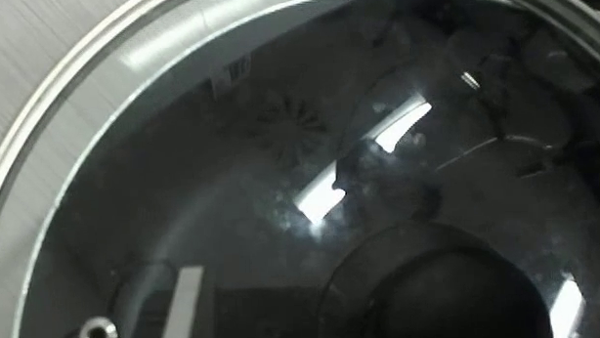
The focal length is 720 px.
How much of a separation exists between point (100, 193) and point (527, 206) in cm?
13.6

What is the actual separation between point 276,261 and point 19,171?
8.2 cm

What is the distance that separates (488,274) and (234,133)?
9.3 centimetres

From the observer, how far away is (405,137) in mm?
229

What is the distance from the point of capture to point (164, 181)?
21.8 centimetres

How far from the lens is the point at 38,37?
1.159 ft

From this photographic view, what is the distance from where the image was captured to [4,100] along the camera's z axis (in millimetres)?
343

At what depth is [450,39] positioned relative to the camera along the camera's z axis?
0.788ft

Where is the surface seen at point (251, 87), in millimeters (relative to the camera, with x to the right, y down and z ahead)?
(-15, -25, 226)

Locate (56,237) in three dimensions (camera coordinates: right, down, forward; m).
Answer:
(-0.073, 0.021, 0.211)

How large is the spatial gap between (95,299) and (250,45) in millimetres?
92

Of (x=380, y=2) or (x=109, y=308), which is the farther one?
(x=380, y=2)

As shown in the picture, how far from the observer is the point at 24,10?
0.357 m

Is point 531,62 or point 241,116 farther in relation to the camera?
point 531,62

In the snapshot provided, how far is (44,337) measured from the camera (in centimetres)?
20.4

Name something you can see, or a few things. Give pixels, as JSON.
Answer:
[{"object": "glass lid", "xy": [271, 154]}]

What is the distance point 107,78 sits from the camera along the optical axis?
221mm
